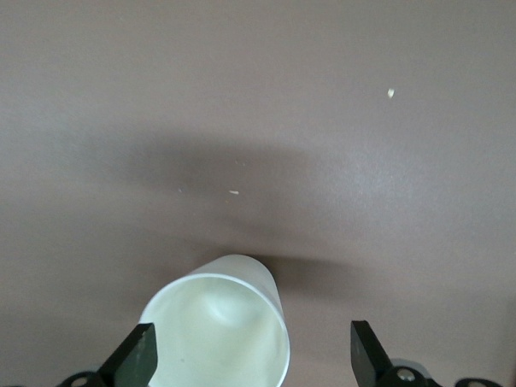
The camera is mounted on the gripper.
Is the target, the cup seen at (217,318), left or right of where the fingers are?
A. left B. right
A
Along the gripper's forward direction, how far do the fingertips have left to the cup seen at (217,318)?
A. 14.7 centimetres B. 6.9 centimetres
B
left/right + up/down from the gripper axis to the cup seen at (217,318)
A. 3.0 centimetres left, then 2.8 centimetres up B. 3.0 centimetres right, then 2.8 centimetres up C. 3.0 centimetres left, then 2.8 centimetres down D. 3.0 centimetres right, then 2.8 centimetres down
C
